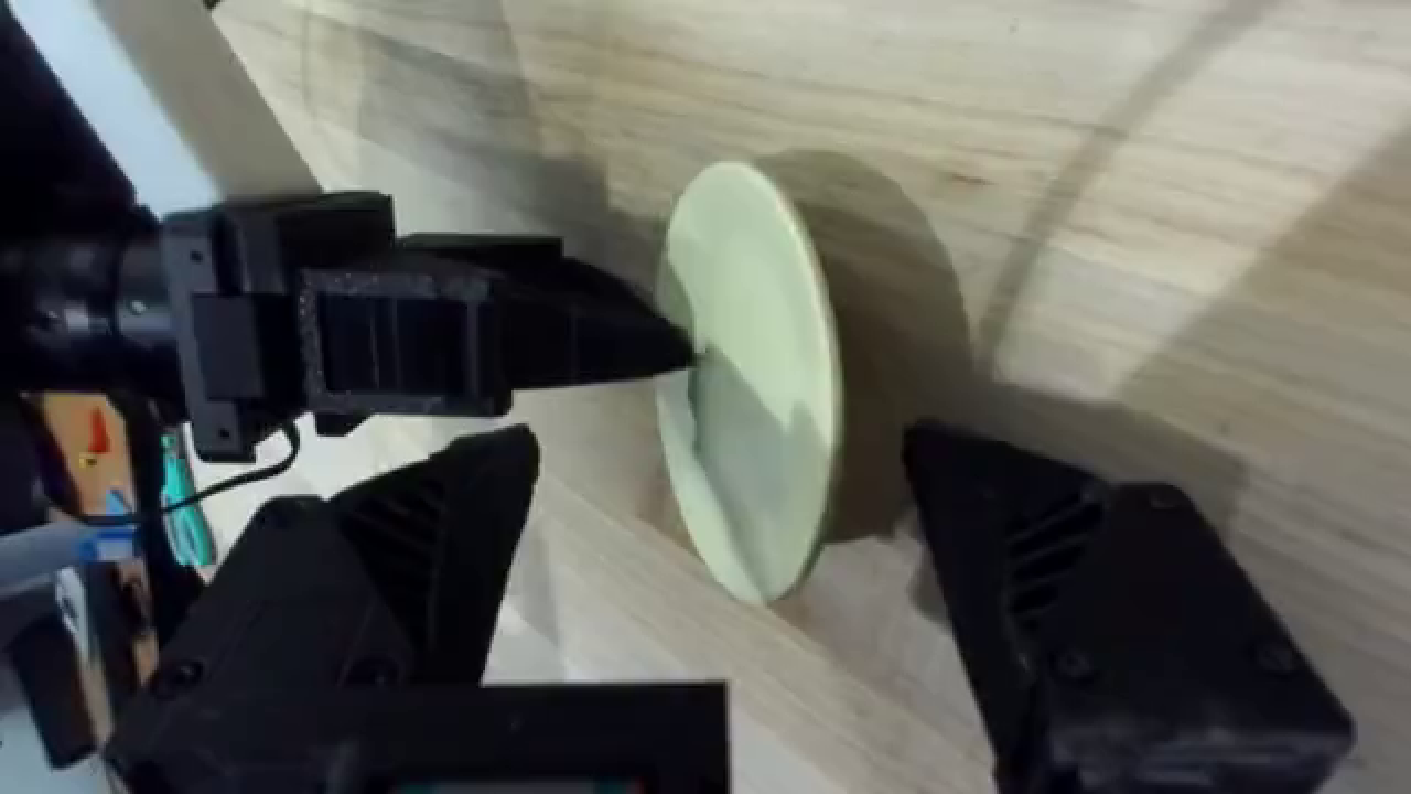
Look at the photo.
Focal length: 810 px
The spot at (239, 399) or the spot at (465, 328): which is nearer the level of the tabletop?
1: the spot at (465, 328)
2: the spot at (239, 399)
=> 1
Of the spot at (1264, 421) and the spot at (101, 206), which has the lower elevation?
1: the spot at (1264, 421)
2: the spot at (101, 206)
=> 1
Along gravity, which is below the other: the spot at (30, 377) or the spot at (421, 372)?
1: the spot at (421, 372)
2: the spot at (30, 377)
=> 1
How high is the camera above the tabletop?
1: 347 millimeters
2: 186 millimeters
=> 2
